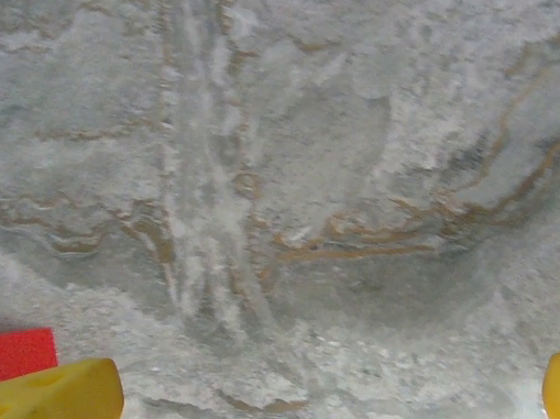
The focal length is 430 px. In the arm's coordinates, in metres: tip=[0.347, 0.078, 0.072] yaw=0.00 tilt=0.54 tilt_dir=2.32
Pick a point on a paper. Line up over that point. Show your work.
Paper: at (13, 352)
Spot straight below the gripper: (395, 309)
Error right in the image: about -0.187 m
Error up in the image: about -0.035 m
Image right, in the arm's axes = (cos(yaw), sin(yaw)) = (cos(0.00), sin(0.00)) = (1.000, 0.000)
Image up, in the arm's axes = (-sin(yaw), cos(yaw)) = (0.000, 1.000)
Move = error right * image right + error up * image up = -0.187 * (1.000, 0.000) + (-0.035) * (0.000, 1.000) = (-0.187, -0.035) m
New position = tip + move = (0.347, 0.078) + (-0.187, -0.035) = (0.160, 0.043) m
Length of the move = sqrt((-0.187)^2 + (-0.035)^2) = 0.190 m
Lined up to begin with (within 0.02 m)? 0.190 >= 0.02, so no
